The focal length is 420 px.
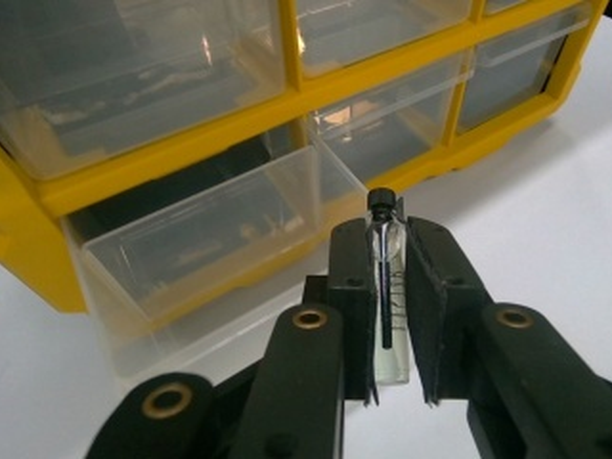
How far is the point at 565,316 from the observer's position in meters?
0.247

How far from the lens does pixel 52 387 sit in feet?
0.819

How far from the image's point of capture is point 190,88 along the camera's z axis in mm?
180

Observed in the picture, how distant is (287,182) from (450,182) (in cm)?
16.1

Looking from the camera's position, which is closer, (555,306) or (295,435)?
(295,435)

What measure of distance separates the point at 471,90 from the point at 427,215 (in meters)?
0.095

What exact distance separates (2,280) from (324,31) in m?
0.267

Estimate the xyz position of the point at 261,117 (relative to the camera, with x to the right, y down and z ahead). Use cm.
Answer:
(-2.1, -5.3, 20.0)

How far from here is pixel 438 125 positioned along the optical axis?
0.294 metres

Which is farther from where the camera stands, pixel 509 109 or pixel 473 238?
pixel 509 109

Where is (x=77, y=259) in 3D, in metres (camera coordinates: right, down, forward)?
(-0.090, 0.012, 0.173)

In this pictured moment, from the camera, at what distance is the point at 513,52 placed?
10.25 inches

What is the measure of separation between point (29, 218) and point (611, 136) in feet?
1.373

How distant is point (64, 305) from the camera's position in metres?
0.203

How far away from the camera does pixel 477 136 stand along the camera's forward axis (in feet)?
1.038

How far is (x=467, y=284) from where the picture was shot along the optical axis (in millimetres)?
72

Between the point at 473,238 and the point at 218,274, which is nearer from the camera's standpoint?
the point at 218,274

